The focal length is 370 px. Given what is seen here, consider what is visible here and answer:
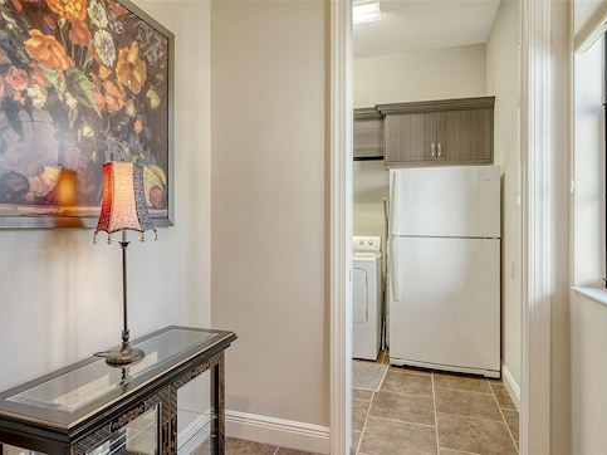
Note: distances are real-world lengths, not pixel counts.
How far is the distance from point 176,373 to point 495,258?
8.98ft

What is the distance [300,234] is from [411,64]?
9.29 ft

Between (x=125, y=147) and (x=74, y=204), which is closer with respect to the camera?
(x=74, y=204)

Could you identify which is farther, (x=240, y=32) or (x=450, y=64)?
(x=450, y=64)

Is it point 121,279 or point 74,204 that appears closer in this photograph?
point 74,204

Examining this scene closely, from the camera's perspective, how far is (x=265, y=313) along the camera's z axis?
2.13 meters

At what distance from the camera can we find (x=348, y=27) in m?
1.94

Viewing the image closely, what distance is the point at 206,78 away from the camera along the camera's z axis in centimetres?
216

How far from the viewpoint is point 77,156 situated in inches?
52.6

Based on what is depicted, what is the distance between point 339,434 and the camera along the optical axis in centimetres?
198

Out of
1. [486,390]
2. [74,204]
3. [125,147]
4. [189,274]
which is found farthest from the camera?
[486,390]

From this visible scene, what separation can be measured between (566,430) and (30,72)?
8.43ft

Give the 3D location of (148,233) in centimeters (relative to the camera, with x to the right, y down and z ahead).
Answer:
(-74, 3, 175)

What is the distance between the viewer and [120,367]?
1.24m

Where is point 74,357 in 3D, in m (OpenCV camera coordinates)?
(-0.85, 0.48, 1.35)

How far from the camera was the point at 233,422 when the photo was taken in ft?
7.15

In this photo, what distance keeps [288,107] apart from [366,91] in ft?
7.60

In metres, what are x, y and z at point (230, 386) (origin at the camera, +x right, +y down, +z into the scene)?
(-0.44, 0.96, 2.21)

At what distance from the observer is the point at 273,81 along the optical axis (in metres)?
2.09

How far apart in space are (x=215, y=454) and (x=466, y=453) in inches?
56.1

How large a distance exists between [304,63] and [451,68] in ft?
7.98

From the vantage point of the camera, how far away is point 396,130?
3.58 m

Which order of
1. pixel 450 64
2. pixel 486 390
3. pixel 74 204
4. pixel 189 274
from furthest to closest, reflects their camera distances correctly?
pixel 450 64, pixel 486 390, pixel 189 274, pixel 74 204
